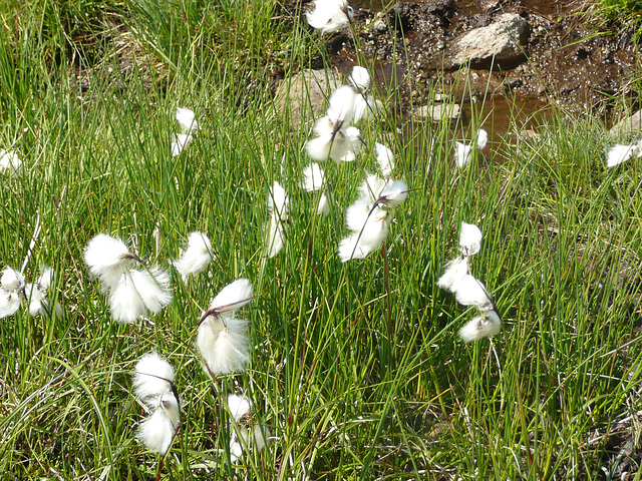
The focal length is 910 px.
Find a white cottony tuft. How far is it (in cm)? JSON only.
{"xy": [226, 330], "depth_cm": 59.0}
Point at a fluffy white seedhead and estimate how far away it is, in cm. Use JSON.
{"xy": [161, 425], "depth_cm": 61.8}
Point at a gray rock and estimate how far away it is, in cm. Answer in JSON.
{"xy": [494, 44], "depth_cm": 203.2}
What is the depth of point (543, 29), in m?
2.13
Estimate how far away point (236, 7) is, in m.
1.75
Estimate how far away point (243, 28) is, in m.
1.80
